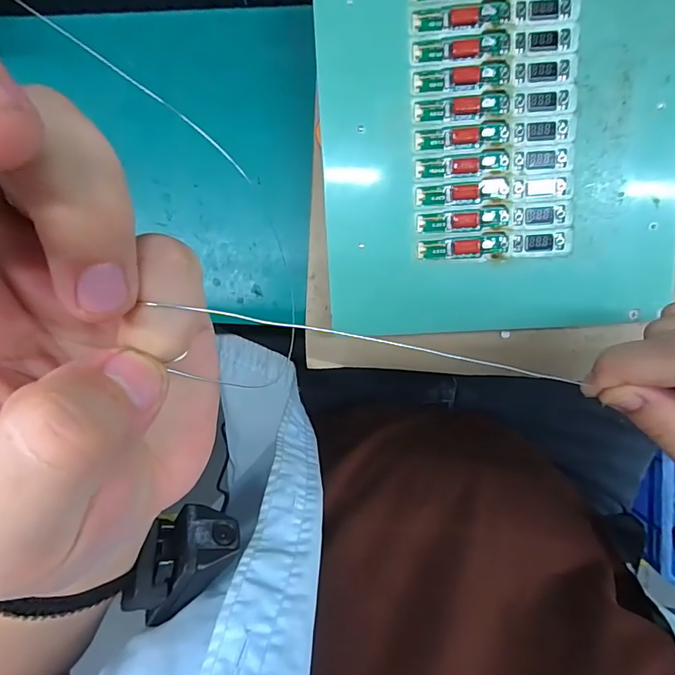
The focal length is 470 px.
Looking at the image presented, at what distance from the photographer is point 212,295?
33.7 centimetres

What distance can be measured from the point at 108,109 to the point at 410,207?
222mm

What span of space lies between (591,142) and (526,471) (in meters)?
0.239

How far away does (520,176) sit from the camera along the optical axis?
293 mm

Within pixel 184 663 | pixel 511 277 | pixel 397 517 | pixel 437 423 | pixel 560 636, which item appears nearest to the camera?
pixel 184 663

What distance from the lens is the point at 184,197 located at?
1.091ft

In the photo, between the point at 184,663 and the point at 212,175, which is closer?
the point at 184,663

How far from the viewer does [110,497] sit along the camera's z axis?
0.377ft

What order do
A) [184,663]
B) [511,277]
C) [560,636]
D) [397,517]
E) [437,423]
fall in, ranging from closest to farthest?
[184,663]
[560,636]
[397,517]
[511,277]
[437,423]

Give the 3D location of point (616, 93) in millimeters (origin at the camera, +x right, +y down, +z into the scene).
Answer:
(166, -146, 281)

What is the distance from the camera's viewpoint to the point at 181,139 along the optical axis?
13.03 inches

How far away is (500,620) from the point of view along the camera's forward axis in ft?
0.730

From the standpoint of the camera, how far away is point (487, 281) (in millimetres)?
307

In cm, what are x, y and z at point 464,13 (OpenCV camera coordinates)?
(7.5, -19.1, 27.7)

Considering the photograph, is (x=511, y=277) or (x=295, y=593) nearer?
(x=295, y=593)

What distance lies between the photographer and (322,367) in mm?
352

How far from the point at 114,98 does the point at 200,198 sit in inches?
3.56

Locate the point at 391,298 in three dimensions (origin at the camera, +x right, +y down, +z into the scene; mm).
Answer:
(36, -26, 313)

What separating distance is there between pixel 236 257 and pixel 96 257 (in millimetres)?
241

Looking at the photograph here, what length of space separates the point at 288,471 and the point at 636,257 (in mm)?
257

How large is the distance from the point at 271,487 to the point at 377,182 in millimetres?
197

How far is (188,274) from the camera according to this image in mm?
117
